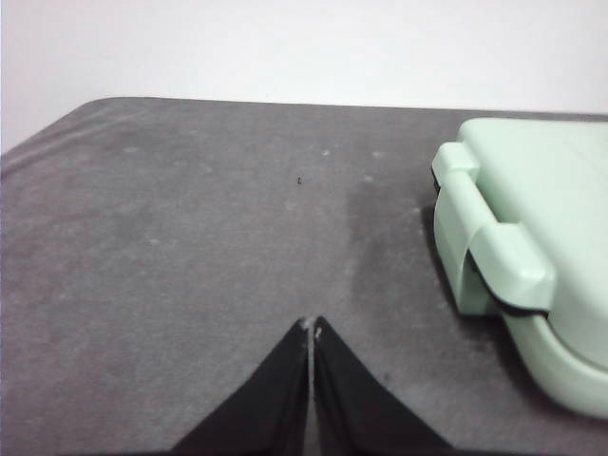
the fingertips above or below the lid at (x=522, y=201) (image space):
Below.
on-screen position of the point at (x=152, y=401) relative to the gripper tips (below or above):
Below.
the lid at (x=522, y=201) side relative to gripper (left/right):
Right.
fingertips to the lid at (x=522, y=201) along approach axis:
14.2 centimetres.
